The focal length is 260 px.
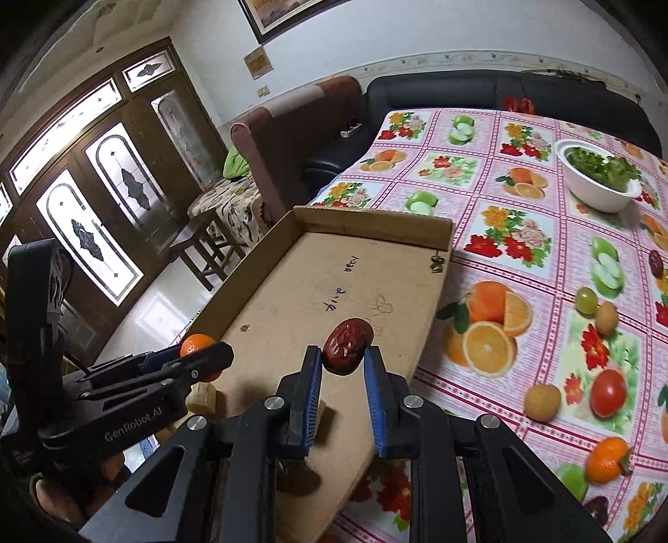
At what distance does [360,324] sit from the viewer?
12.8cm

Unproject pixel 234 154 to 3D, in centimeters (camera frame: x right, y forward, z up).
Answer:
(-103.5, 211.5, 129.6)

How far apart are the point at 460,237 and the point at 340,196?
20.2 centimetres

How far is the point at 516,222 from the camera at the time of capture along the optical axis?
23.7 cm

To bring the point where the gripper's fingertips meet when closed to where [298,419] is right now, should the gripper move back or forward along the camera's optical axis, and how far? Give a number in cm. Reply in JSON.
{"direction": "back", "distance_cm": 5.7}

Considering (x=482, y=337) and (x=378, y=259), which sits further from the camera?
(x=378, y=259)

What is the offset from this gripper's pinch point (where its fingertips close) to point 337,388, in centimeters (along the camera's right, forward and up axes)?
(-0.4, 5.6, -4.0)

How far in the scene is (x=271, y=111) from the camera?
1047 millimetres

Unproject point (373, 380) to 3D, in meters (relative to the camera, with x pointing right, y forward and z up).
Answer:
(0.012, 0.093, -0.035)

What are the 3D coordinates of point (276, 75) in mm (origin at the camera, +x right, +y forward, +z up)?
(-572, 1653, 1880)

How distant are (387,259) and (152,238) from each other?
3.04m

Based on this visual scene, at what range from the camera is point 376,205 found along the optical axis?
33.8 centimetres

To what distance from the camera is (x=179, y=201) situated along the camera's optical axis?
2472mm

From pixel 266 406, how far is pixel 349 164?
130.7cm

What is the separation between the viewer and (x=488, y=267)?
217mm

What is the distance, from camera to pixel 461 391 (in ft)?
0.52

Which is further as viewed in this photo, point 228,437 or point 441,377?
point 441,377

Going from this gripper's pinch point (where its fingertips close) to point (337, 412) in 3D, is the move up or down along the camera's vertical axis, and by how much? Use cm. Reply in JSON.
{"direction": "down", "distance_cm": 5.4}

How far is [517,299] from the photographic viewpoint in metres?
0.19

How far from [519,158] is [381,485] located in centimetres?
45.9

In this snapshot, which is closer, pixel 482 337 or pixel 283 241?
pixel 482 337

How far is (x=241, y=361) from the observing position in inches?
8.95

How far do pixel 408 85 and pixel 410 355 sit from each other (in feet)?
5.16

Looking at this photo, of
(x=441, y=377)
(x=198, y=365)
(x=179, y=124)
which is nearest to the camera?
(x=198, y=365)

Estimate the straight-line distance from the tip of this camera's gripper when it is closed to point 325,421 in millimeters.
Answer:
73

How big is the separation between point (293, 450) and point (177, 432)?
0.120 ft

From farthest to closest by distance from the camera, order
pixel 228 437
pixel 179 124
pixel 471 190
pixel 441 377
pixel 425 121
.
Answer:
pixel 179 124, pixel 425 121, pixel 471 190, pixel 441 377, pixel 228 437
